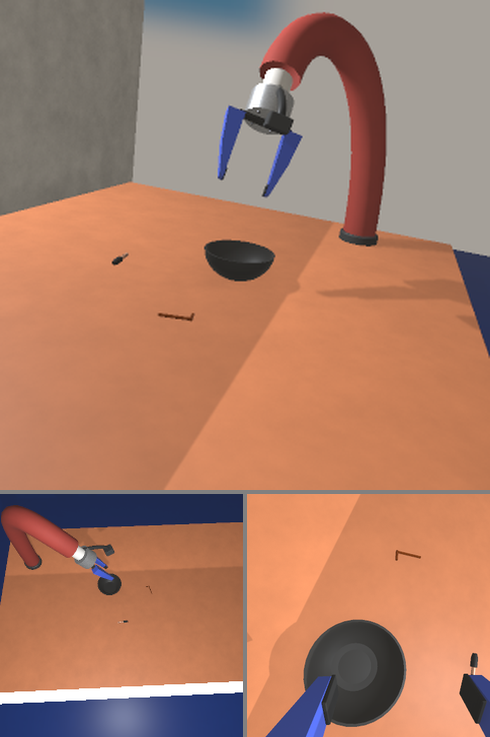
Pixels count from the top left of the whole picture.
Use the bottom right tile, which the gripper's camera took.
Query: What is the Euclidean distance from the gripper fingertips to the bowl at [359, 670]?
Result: 15.1 centimetres
